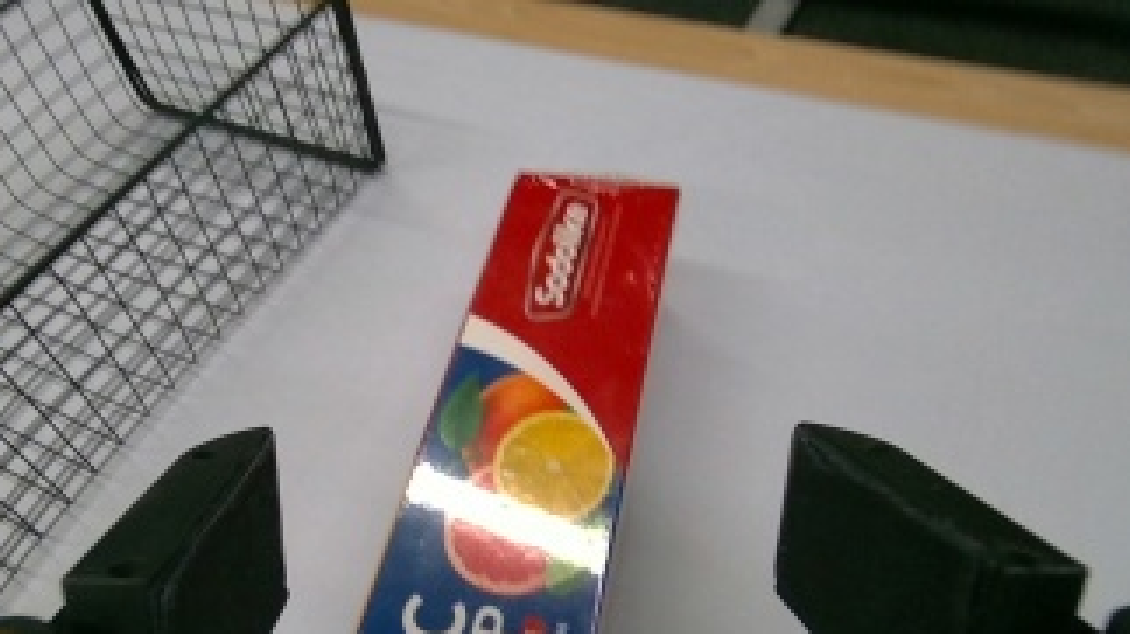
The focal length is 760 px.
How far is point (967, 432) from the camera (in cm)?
23.8
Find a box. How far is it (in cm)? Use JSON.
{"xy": [551, 436], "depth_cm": 19.1}
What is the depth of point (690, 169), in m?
0.317
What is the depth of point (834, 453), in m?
0.089
